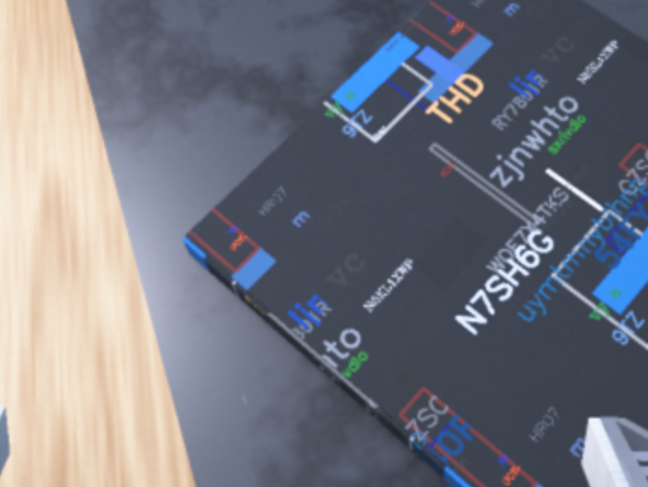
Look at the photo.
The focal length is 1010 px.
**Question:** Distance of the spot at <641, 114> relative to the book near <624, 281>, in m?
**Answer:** Somewhere around 0.051 metres.

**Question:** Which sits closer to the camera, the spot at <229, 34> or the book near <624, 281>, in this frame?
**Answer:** Going with the book near <624, 281>.

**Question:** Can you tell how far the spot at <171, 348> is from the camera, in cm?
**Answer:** Roughly 27.0 centimetres.

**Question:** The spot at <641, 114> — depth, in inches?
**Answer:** It's roughly 10.9 inches from the lens.

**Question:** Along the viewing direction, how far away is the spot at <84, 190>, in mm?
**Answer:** It's roughly 292 millimetres from the lens.

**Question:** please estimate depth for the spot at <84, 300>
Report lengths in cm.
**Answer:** I'd estimate 27.8 centimetres.

